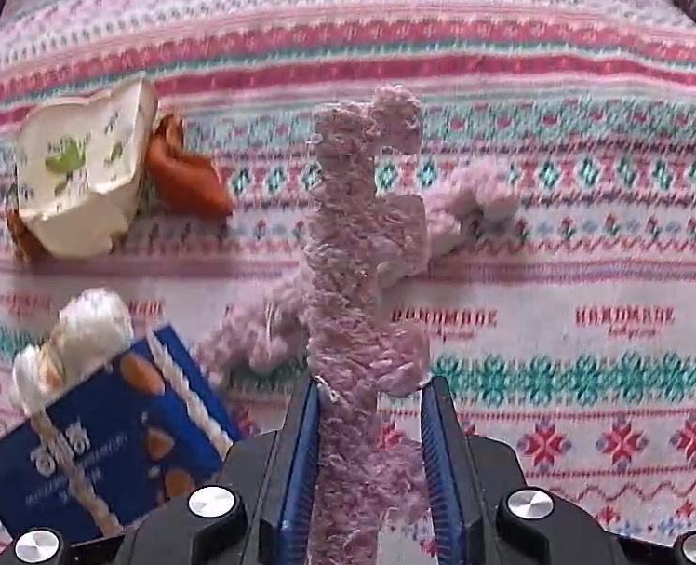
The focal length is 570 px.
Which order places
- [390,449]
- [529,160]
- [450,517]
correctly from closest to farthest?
[450,517], [390,449], [529,160]

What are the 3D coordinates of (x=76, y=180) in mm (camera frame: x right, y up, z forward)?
(-138, 50, 265)

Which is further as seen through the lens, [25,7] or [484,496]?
[25,7]

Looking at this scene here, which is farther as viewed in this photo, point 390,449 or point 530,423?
point 530,423

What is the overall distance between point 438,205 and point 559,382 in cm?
8.4

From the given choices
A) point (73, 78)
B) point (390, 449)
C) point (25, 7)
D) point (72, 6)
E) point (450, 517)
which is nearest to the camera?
point (450, 517)

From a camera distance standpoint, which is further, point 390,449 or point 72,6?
point 72,6

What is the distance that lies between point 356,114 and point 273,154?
0.506 ft

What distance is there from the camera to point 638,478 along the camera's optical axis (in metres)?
0.175

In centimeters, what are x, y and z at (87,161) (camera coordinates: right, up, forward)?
(-13.4, 6.0, 26.9)

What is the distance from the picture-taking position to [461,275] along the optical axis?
0.226m

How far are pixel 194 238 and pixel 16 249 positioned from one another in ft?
0.384

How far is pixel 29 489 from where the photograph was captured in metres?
0.185

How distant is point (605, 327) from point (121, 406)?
180 mm

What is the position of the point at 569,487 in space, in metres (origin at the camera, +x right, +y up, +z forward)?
(0.076, -0.072, 0.180)

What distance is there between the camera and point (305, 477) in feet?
0.300

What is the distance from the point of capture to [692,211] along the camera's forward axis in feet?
0.703

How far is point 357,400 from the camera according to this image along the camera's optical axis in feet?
0.373

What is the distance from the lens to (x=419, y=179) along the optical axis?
0.821 ft

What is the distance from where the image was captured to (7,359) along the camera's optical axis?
25.2 centimetres

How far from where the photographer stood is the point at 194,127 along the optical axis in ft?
0.976

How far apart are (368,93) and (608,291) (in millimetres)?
154

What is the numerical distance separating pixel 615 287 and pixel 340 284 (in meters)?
0.135
